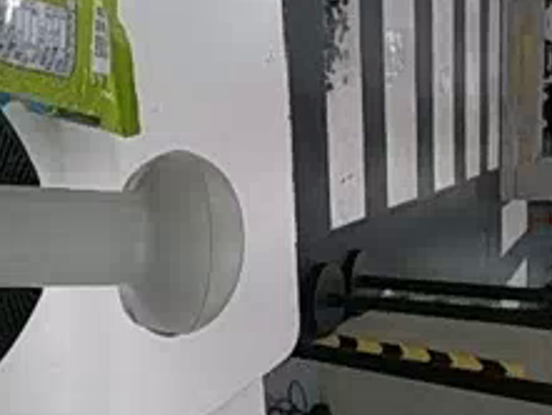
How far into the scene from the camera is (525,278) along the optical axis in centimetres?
820.8

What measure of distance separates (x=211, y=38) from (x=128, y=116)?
0.587ft

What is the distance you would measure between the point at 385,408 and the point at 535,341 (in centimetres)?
66.6

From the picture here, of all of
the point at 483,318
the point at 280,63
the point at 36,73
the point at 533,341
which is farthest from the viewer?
the point at 533,341

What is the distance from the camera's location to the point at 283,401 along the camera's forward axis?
2.155 meters

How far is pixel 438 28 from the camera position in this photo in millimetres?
3920

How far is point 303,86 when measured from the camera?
2.266 m

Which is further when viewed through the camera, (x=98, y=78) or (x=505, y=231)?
(x=505, y=231)

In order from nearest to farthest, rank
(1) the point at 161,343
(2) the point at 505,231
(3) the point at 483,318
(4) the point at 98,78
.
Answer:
(4) the point at 98,78
(1) the point at 161,343
(3) the point at 483,318
(2) the point at 505,231

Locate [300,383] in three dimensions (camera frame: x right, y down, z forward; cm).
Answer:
(10.0, 74.7, 229.6)

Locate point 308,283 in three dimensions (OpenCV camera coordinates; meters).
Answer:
(0.130, 0.326, 2.337)

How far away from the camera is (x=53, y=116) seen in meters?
0.310

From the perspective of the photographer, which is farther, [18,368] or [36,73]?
[18,368]

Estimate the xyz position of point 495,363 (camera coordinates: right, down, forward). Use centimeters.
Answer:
(80.8, 58.4, 210.5)

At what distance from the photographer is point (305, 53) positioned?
227.5 cm

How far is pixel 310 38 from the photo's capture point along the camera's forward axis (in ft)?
7.598

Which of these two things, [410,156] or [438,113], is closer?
[410,156]

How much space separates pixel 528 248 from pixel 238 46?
856.9cm

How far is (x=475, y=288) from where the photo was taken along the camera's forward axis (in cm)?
249.9

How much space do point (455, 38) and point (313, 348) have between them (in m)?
3.447

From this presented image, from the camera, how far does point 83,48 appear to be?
11.56 inches

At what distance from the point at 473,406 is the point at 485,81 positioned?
3887 millimetres

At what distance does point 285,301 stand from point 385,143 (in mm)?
2603
